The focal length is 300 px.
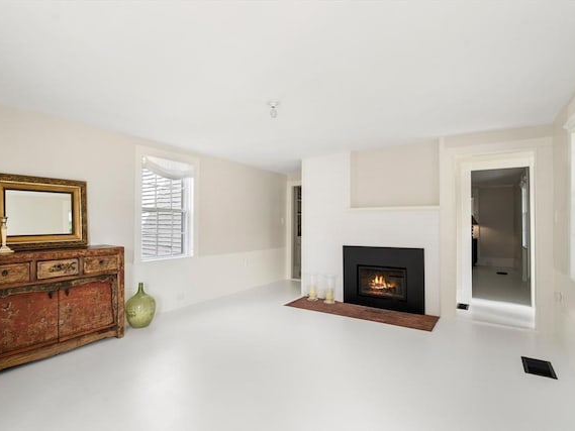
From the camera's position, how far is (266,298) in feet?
16.3

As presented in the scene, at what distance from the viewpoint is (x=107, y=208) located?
355 centimetres

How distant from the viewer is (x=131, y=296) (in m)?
3.74

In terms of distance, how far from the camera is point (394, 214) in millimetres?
4427

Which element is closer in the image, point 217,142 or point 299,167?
point 217,142

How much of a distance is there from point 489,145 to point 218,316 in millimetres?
3994

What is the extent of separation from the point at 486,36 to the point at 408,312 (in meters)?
3.42

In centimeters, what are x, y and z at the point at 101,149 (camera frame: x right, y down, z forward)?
(-218, -77, 351)

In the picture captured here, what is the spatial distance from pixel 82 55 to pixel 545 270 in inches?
188

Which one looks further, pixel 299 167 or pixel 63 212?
pixel 299 167

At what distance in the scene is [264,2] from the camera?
1.51 meters

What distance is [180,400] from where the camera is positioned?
208 cm

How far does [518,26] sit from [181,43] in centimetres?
195

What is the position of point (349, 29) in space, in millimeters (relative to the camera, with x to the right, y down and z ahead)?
(348, -1056, 1745)

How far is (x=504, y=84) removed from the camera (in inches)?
97.8

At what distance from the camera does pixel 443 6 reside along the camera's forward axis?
1.58m

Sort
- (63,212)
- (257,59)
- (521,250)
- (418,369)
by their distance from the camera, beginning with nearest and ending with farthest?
1. (257,59)
2. (418,369)
3. (63,212)
4. (521,250)

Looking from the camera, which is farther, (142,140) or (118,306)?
(142,140)

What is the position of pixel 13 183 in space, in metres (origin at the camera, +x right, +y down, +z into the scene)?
(-2.60, -0.31, 2.81)

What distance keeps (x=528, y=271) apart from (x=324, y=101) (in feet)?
22.6

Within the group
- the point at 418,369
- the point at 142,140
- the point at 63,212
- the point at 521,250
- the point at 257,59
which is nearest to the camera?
the point at 257,59

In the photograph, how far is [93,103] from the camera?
275 cm

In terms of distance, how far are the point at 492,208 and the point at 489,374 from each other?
340 inches
